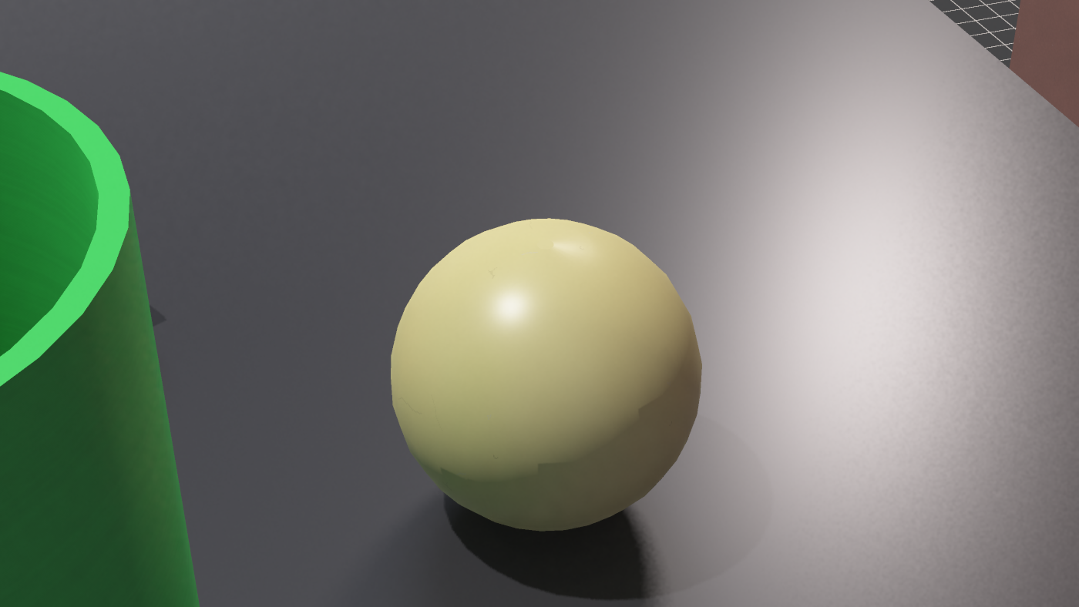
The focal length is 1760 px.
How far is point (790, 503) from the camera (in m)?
0.274
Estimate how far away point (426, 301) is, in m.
0.252
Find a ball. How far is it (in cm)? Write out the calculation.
Pixel: (546, 374)
Edge pixels: (546, 219), (546, 530)
Size in the image = 530 - 219 = 311 px
Physical size ~ 4.5 cm
Distance = focal length * physical size / size in the image = 1760 * 4.5 / 311 = 25.5 cm
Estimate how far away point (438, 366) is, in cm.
24.6
